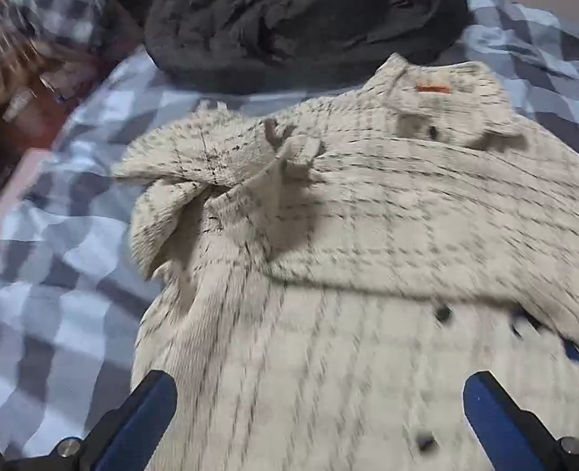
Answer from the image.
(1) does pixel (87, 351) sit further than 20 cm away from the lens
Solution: Yes
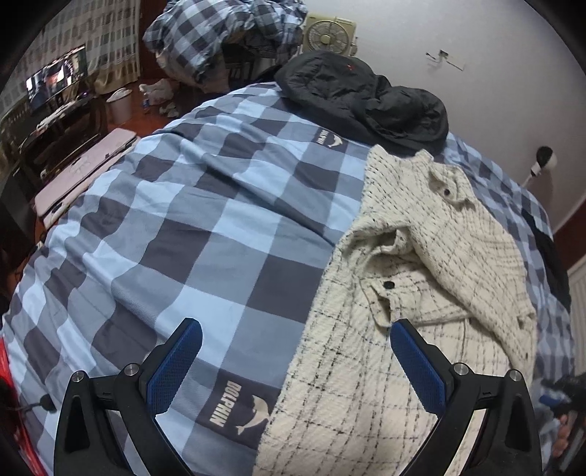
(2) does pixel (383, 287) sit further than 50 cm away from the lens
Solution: No
